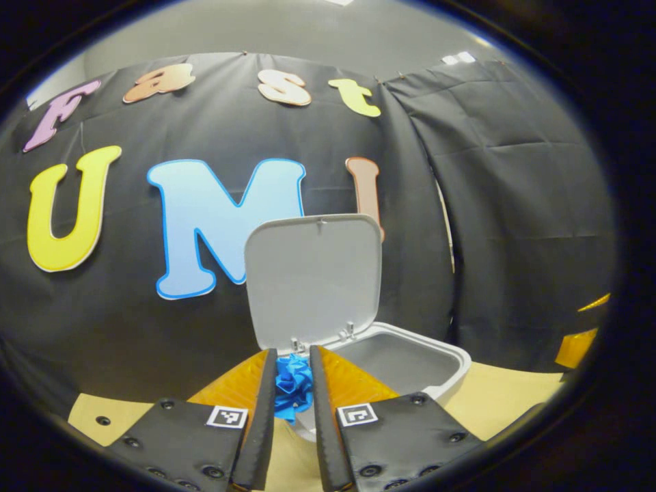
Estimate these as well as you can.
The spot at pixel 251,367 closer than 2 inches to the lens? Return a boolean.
false
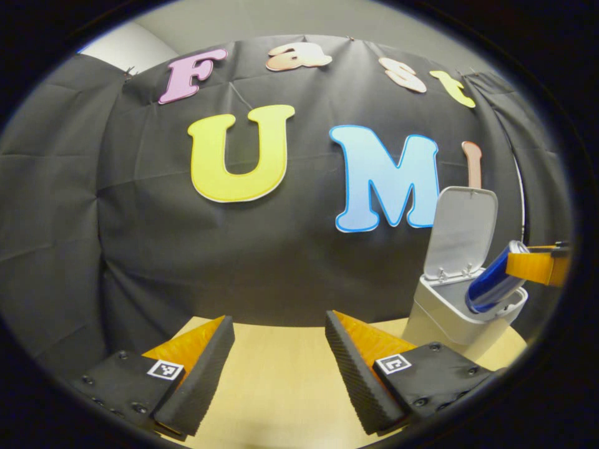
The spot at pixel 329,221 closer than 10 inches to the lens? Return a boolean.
false
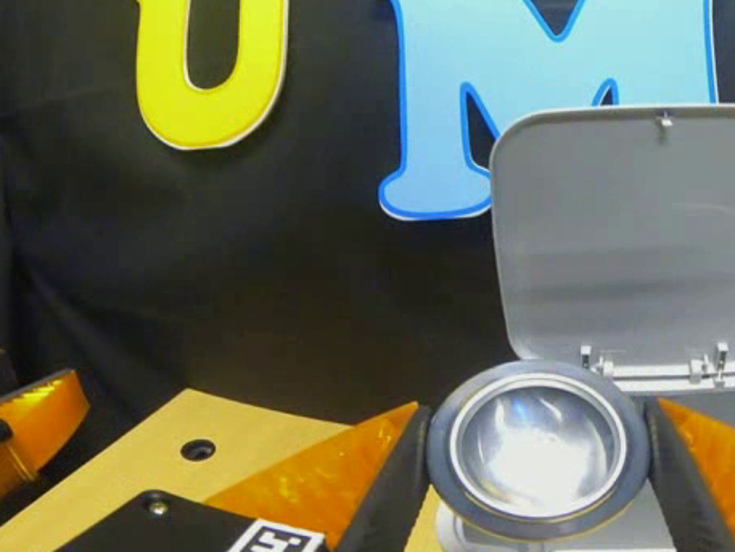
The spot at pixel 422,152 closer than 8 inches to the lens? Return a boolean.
false
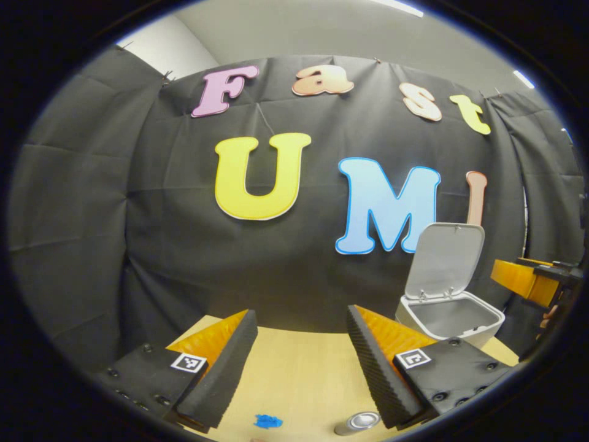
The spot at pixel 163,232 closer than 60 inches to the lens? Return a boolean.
true
